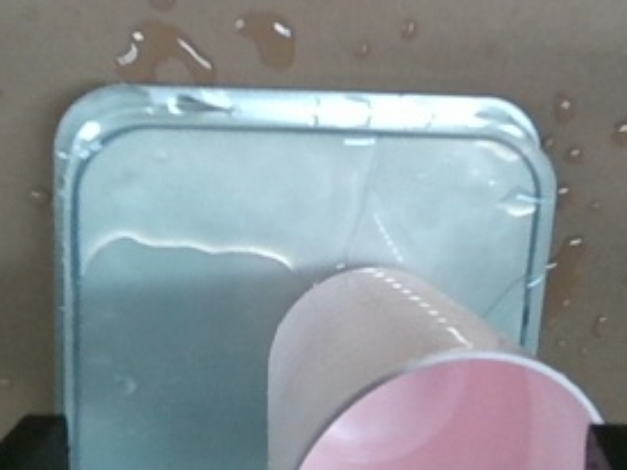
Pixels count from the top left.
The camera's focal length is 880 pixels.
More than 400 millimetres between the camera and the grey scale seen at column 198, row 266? no
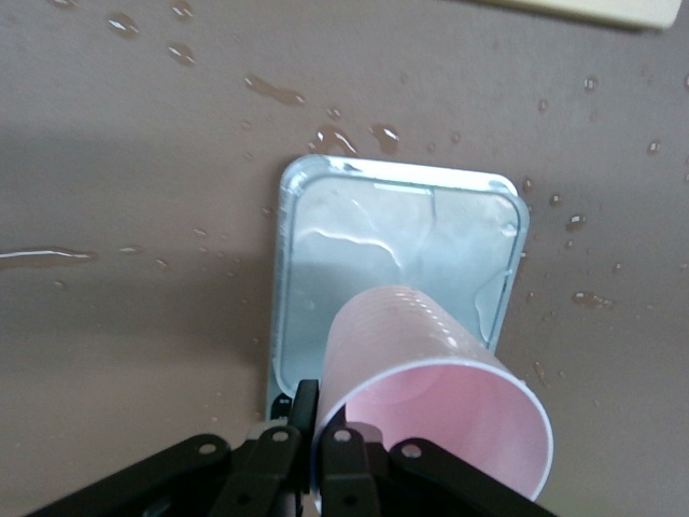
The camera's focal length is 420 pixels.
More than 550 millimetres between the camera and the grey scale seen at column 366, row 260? no
